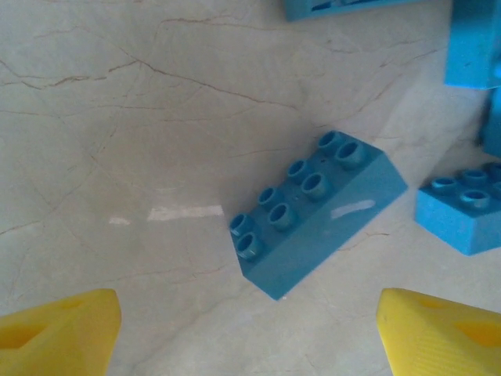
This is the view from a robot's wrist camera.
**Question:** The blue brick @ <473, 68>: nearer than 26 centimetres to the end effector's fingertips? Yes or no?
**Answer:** yes

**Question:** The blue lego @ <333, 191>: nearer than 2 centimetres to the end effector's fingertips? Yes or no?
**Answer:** no

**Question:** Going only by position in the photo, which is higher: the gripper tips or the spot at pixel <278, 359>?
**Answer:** the gripper tips

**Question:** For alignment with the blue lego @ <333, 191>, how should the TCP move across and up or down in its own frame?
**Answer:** 2.8 centimetres right; 2.6 centimetres up

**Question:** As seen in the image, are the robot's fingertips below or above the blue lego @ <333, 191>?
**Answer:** below

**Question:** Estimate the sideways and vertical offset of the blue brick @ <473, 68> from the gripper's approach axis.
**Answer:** 8.5 centimetres right; 6.3 centimetres up

